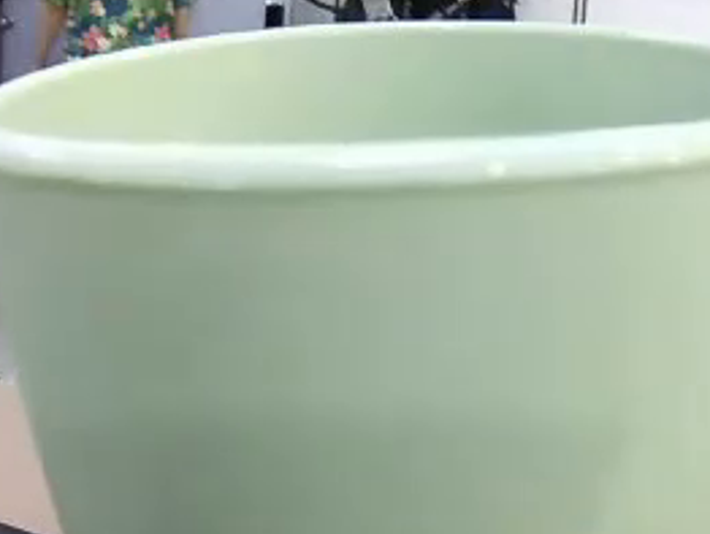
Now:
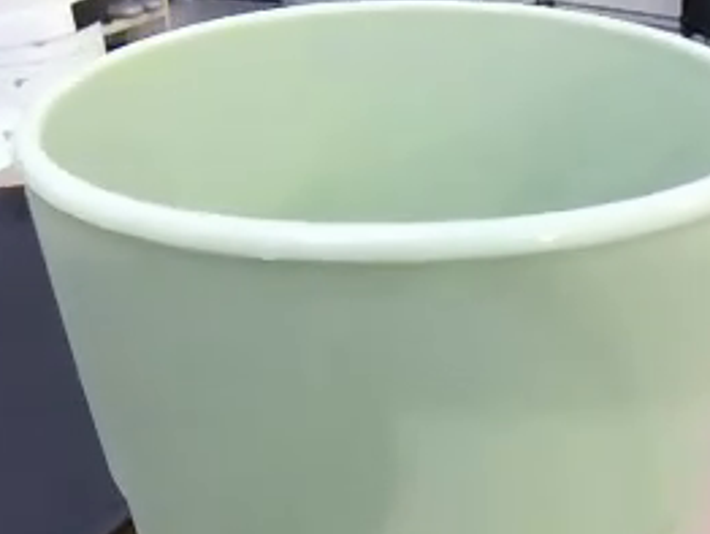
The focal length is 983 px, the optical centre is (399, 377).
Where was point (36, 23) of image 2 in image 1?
out of view
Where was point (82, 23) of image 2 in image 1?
out of view
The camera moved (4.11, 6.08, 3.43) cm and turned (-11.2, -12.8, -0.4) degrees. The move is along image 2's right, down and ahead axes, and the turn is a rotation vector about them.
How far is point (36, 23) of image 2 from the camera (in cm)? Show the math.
In image 1: out of view, so can't triangulate
Estimated depth ≈ 70.4 cm
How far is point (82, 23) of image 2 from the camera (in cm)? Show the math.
In image 1: out of view, so can't triangulate
Estimated depth ≈ 73.6 cm
